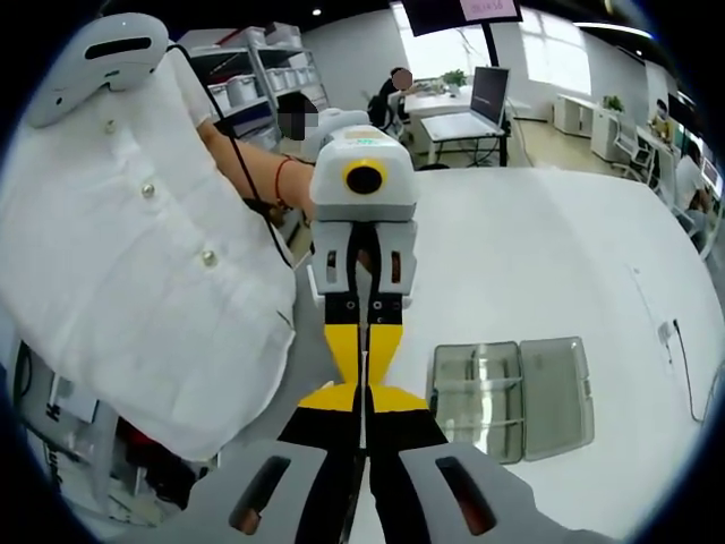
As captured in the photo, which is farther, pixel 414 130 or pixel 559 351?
pixel 414 130

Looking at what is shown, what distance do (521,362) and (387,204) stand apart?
0.261 meters

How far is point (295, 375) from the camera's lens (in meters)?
0.267

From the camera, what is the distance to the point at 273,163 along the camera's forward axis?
27.4cm

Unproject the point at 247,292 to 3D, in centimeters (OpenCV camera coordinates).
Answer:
(-11.2, 1.6, 21.3)

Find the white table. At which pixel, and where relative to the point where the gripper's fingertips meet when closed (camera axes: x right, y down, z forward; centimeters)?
(543, 248), offset (37.4, -12.1, 27.3)

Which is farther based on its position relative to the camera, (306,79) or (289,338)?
(306,79)

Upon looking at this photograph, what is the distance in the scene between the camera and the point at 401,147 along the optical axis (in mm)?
133

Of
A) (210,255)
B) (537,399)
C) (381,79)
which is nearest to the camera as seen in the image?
(210,255)

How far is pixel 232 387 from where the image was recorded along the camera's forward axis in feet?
0.585

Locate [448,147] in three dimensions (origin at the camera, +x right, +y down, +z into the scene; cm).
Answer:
(110.0, -167.8, 266.1)

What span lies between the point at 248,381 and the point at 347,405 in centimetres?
15.8

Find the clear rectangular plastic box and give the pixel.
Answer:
[509, 398]

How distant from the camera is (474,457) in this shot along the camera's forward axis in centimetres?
4.7

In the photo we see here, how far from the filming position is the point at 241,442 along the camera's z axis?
0.177 meters

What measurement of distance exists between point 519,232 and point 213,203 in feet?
1.822

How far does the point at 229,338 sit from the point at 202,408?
2.81 inches

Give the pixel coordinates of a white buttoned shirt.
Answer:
[136, 227]

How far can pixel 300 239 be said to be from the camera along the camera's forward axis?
203.5 cm

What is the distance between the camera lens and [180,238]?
155 millimetres
